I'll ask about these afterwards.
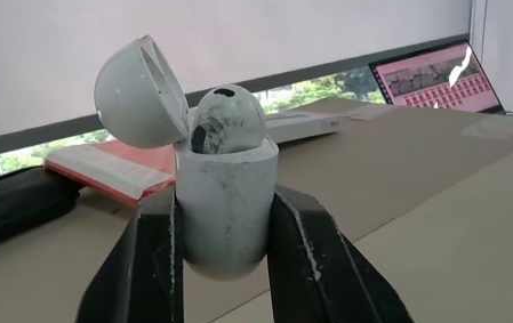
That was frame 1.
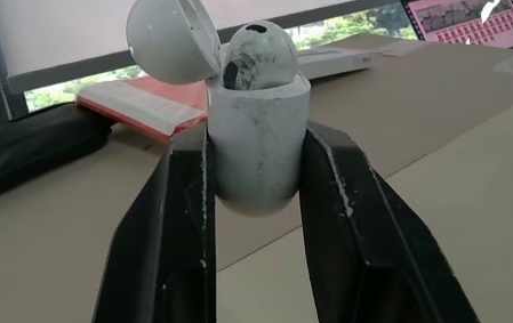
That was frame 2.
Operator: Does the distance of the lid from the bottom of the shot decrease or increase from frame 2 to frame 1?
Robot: Decrease
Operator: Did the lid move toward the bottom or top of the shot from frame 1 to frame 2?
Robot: Top
